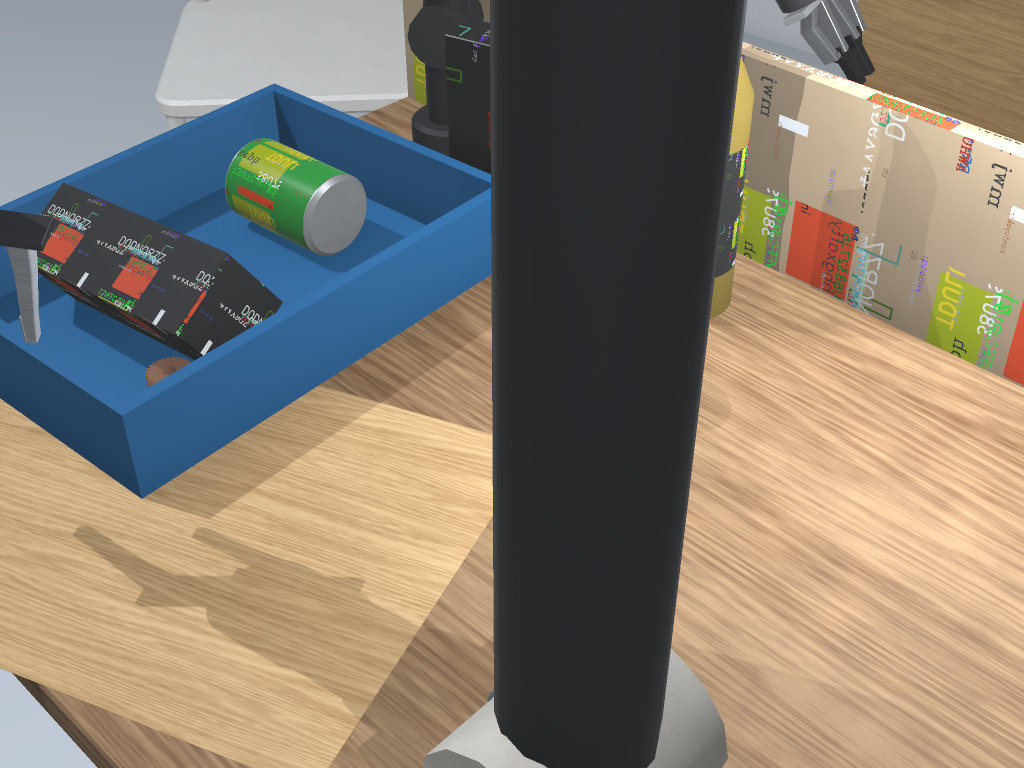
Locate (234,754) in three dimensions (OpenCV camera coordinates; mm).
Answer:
(-158, 211, 769)

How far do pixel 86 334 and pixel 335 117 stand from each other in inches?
12.11

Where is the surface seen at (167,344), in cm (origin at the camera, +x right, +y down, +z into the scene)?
(-26.7, -3.1, 104.5)

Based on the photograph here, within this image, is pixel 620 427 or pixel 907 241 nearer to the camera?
pixel 620 427

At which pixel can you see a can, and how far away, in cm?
[296, 196], 113.5 cm

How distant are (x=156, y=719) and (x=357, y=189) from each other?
526mm

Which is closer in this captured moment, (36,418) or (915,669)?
(915,669)

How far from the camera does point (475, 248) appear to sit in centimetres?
112.4

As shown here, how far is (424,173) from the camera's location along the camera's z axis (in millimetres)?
1183

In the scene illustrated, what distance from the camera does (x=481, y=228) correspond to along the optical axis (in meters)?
1.120

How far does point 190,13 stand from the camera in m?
2.309

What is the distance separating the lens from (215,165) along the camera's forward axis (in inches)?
49.36

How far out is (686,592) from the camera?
86.6 centimetres

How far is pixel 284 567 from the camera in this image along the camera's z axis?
88.5cm

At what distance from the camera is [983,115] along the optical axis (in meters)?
2.718

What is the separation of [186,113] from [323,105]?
88.3 cm

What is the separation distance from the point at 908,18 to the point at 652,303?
2.583m

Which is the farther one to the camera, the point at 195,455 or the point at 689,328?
the point at 195,455
